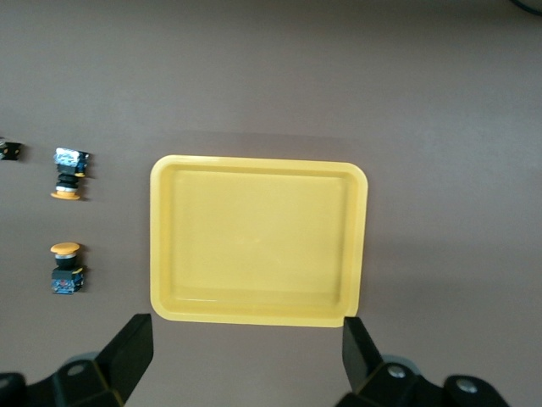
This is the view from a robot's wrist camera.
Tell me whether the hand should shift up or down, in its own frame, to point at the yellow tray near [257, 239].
Down.
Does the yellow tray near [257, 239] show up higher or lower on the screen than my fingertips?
Higher.
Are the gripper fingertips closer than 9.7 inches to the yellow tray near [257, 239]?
No.
